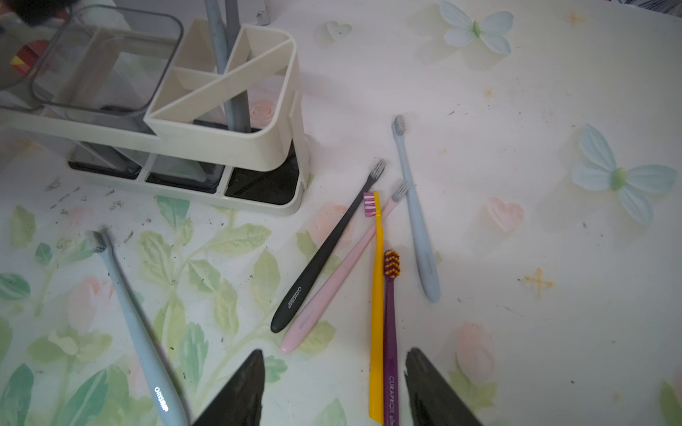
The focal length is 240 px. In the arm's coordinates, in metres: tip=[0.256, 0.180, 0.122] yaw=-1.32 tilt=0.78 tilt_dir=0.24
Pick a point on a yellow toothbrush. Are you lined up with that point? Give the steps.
Yellow toothbrush: at (376, 313)
Spot straight below the gripper: (334, 331)
Offset right in the image ≈ 0.035 m
Offset up in the image ≈ 0.014 m
Image right, in the arm's axes = (cos(yaw), sin(yaw)) = (cos(-1.32), sin(-1.32)) = (0.248, -0.969)
Image up, in the arm's axes = (-sin(yaw), cos(yaw)) = (0.969, 0.248)
Move = offset right * image right + offset up * image up = 0.035 * (0.248, -0.969) + 0.014 * (0.969, 0.248) = (0.022, -0.030) m
Target = tip + move = (0.256, 0.180) + (0.022, -0.030) = (0.278, 0.150) m
Distance to move = sqrt(0.022^2 + (-0.030)^2) = 0.037 m
Lined up (within 0.02 m)? 0.037 >= 0.02, so no
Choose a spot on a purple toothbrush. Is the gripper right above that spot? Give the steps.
Purple toothbrush: at (390, 331)
Spot straight below the gripper: (334, 331)
Offset right in the image ≈ 0.048 m
Offset up in the image ≈ 0.000 m
Image right, in the arm's axes = (cos(yaw), sin(yaw)) = (cos(-1.32), sin(-1.32)) = (0.248, -0.969)
Image up, in the arm's axes = (-sin(yaw), cos(yaw)) = (0.969, 0.248)
Move = offset right * image right + offset up * image up = 0.048 * (0.248, -0.969) + 0.000 * (0.969, 0.248) = (0.012, -0.047) m
Target = tip + move = (0.256, 0.180) + (0.012, -0.047) = (0.268, 0.133) m
Distance to move = sqrt(0.012^2 + (-0.047)^2) = 0.049 m
Lined up (within 0.02 m)? 0.049 >= 0.02, so no
